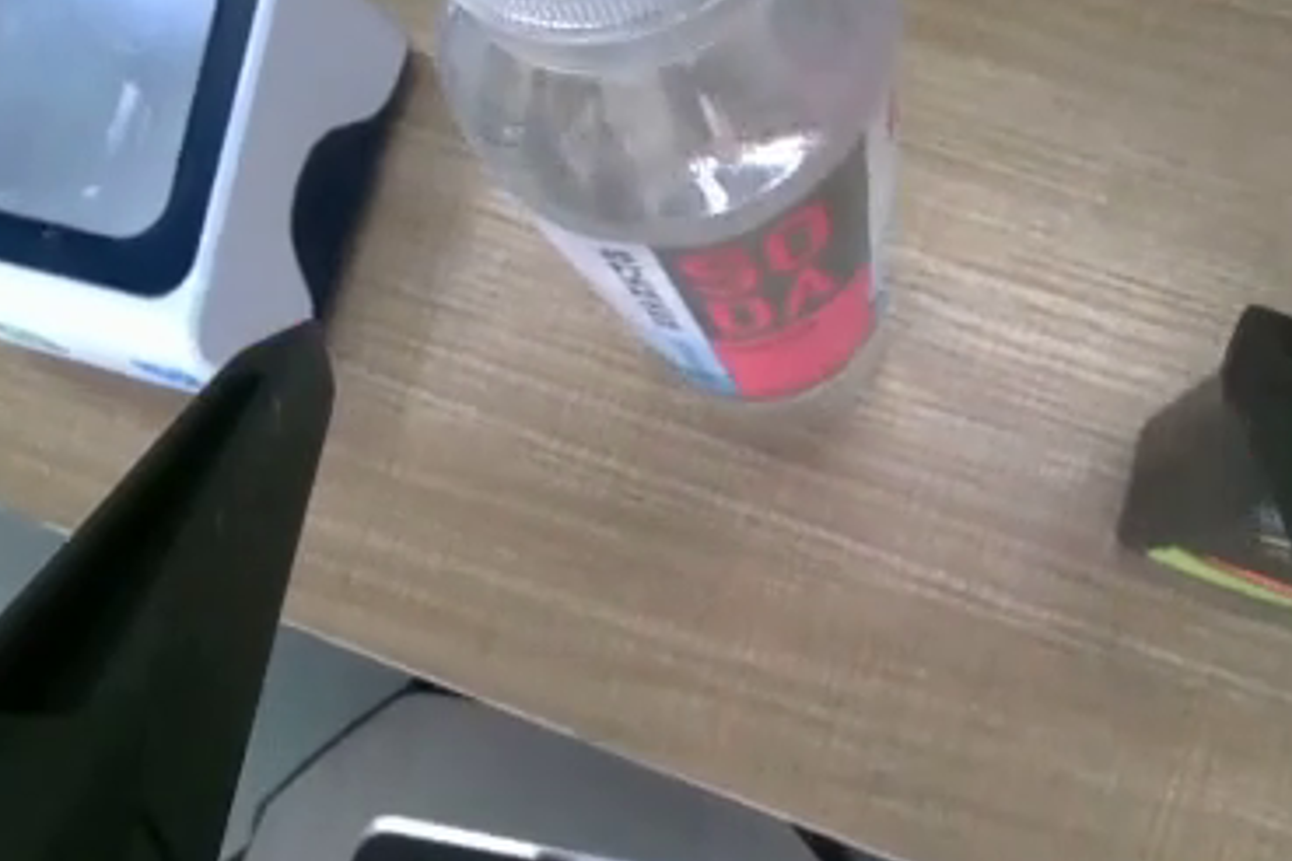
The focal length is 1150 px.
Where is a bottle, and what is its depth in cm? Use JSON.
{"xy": [653, 103], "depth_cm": 11.4}
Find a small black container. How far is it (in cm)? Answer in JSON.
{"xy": [1202, 484], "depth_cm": 20.7}
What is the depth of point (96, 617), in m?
0.085
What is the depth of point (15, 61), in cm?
26.8
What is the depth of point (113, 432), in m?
0.317
